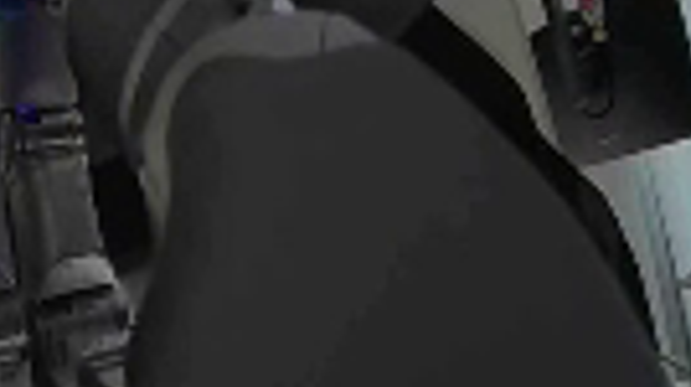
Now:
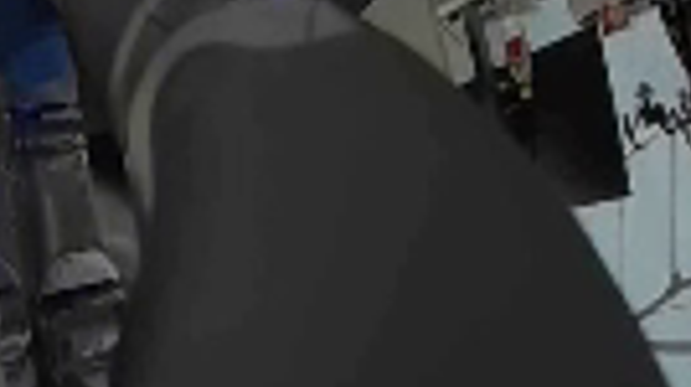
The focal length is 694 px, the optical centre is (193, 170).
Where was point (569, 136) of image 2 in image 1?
[649, 71]
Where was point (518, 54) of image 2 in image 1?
out of view
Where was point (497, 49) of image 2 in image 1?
out of view
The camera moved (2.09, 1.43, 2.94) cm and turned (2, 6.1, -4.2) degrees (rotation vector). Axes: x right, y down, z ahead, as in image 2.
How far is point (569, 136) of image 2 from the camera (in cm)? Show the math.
Match in image 1: (649, 71)
Lens distortion: too large to triangulate
Depth by eye ≈ 162.6 cm
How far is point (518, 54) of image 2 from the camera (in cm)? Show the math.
Match in image 1: out of view, so can't triangulate
Depth by eye ≈ 165.5 cm
